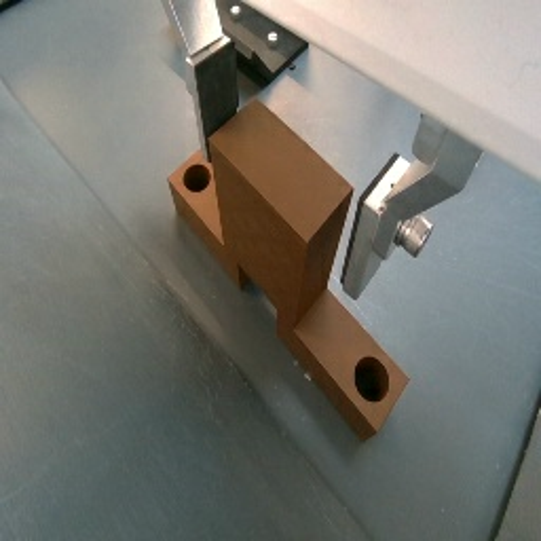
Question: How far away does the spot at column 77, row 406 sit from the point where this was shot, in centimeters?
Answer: Roughly 13 cm.

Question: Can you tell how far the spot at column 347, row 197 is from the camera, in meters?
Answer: Roughly 0.14 m.

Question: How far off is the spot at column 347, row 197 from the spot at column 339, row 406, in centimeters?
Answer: Roughly 10 cm.

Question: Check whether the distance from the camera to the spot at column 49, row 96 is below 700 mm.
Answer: Yes.

